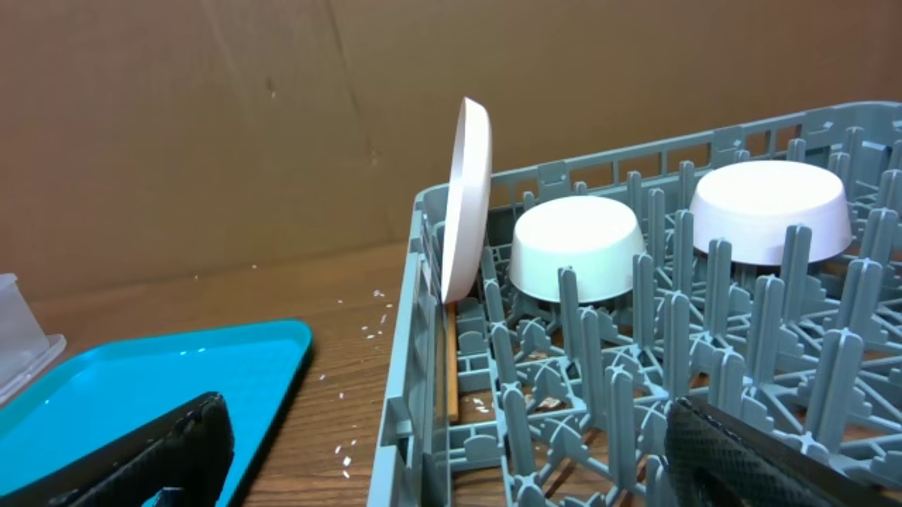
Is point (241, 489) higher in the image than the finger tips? nope
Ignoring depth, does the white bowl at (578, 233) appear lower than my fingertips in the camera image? nope
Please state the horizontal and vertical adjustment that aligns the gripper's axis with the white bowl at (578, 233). 10.0 cm to the right and 6.3 cm down
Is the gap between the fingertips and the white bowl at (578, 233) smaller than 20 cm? nope
